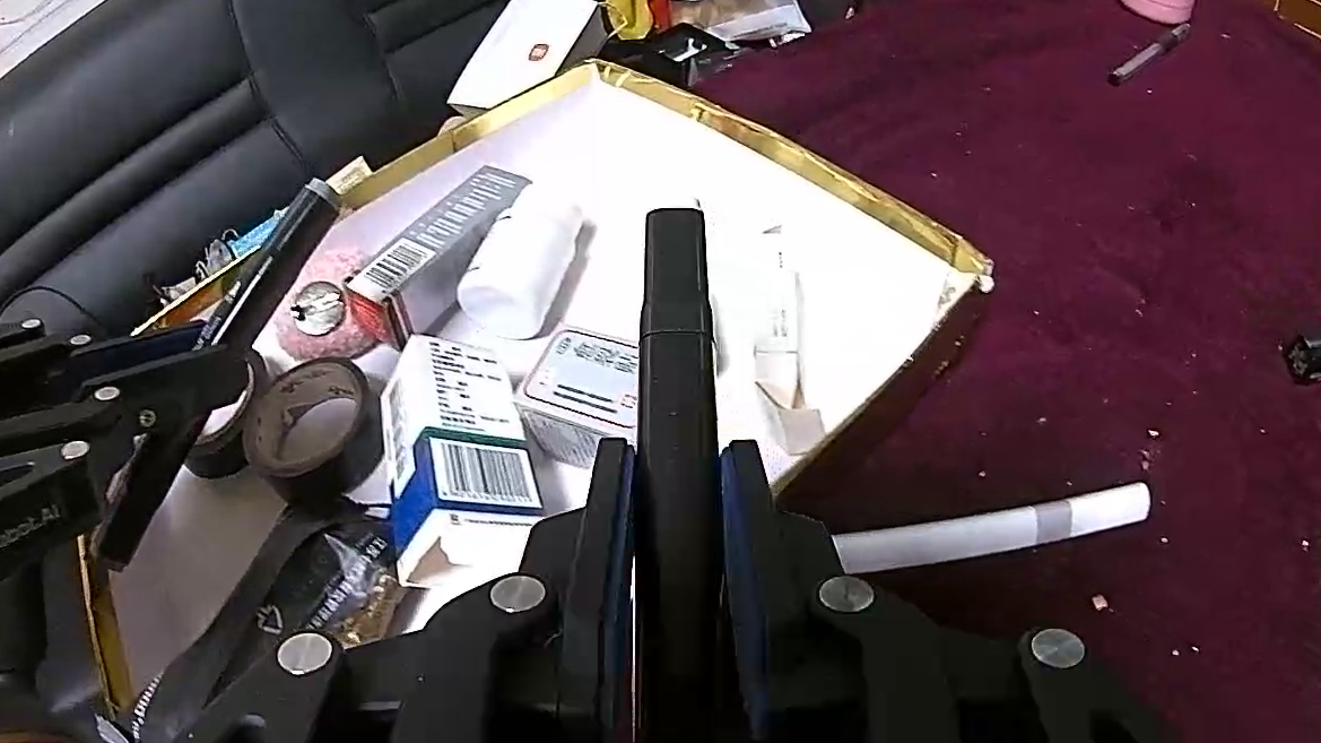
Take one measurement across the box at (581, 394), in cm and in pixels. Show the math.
Actual size ~ 4.2 cm
Edge pixels: (565, 461), (596, 335)
Apparent size = sqrt((596 - 565)**2 + (461 - 335)**2) = 130 px
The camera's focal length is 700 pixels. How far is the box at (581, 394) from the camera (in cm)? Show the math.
Depth = focal length * actual size / apparent size = 700 * 4.2 / 130 = 22.6 cm
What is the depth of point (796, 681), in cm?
6.8
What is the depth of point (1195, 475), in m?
0.190
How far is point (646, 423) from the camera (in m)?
0.120
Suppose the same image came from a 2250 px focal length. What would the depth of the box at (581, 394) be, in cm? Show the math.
Depth = focal length * actual size / apparent size = 2250 * 4.2 / 130 = 72.7 cm
